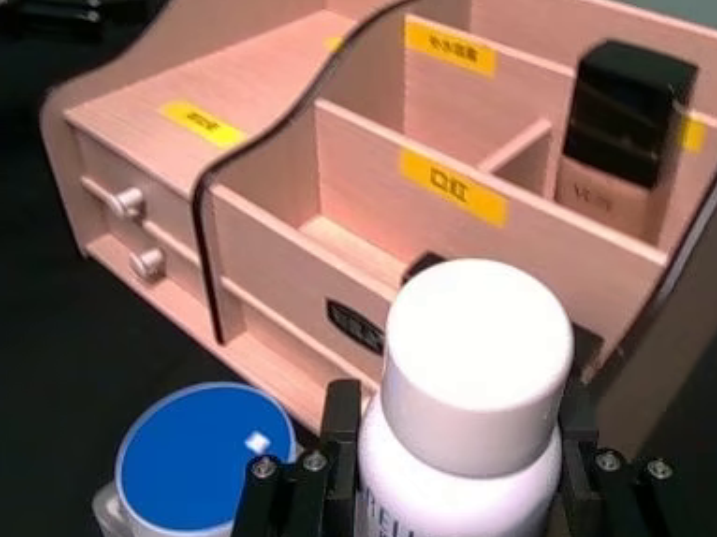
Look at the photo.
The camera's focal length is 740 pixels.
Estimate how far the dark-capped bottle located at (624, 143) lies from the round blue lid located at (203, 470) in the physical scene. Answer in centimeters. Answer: 17.5 centimeters.
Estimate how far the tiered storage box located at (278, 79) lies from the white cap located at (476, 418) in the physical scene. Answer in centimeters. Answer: 28.1 centimeters.
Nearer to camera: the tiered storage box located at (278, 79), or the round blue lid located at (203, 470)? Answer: The round blue lid.
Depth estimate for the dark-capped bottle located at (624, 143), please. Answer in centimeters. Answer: 25.9 centimeters.
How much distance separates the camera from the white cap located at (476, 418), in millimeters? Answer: 122 millimeters.
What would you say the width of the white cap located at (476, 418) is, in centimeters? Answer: 3.2 centimeters.
